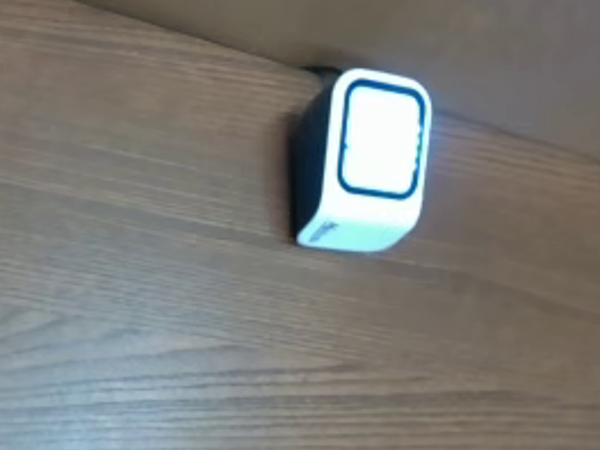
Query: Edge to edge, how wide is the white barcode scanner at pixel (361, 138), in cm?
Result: Something like 10.3 centimeters.
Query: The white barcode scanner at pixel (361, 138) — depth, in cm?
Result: 55.4 centimeters or so.
